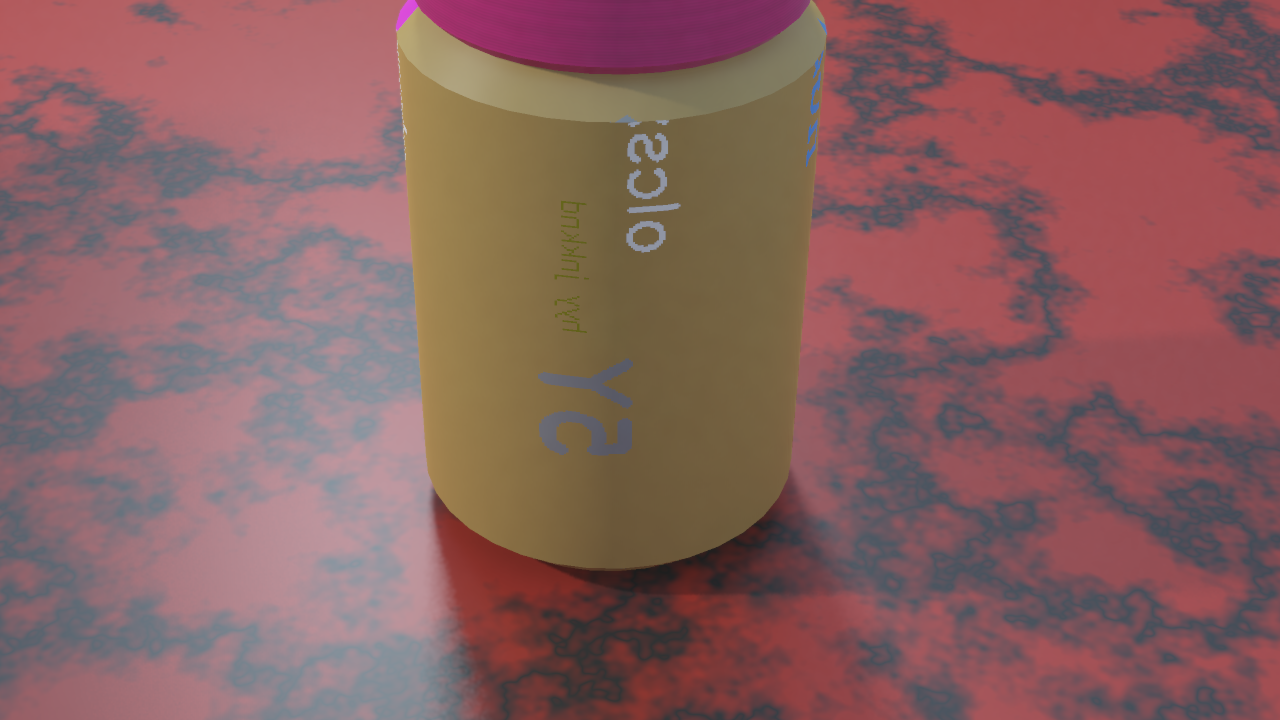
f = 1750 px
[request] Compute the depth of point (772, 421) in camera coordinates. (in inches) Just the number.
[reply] 11.4
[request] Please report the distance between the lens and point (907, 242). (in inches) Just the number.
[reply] 15.2
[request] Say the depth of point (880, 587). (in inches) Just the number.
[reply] 11.6
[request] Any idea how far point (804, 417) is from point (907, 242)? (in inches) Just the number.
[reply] 2.8
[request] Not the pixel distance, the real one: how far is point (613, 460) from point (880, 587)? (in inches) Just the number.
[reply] 2.1
